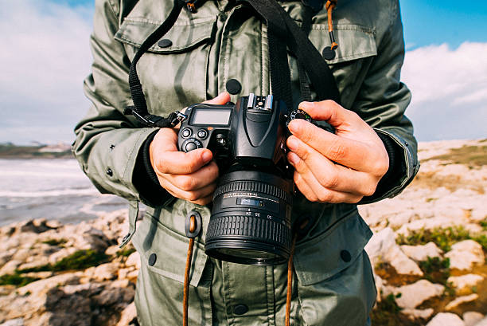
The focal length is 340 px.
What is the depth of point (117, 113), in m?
0.466
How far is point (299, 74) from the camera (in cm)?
40.9
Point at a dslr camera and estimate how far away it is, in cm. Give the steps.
Pixel: (246, 176)
Edge pixels: (238, 100), (257, 264)
Span in pixels = sqrt((257 - 238)^2 + (264 - 100)^2) = 165 px
True span ≈ 15.9 cm
Depth = focal length * true span / span in pixels = 340 * 15.9 / 165 = 32.8 cm
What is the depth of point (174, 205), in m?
0.426
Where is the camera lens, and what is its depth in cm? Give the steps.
Pixel: (251, 219)
Edge pixels: (242, 263), (259, 171)
Span in pixels = sqrt((259 - 242)^2 + (263 - 171)^2) = 94 px
True span ≈ 8.6 cm
Depth = focal length * true span / span in pixels = 340 * 8.6 / 94 = 31.1 cm
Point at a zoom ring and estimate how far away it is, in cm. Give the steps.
Pixel: (249, 229)
Edge pixels: (208, 225), (290, 233)
Span in pixels = sqrt((290 - 208)^2 + (233 - 225)^2) = 82 px
True span ≈ 7.4 cm
Depth = focal length * true span / span in pixels = 340 * 7.4 / 82 = 30.7 cm
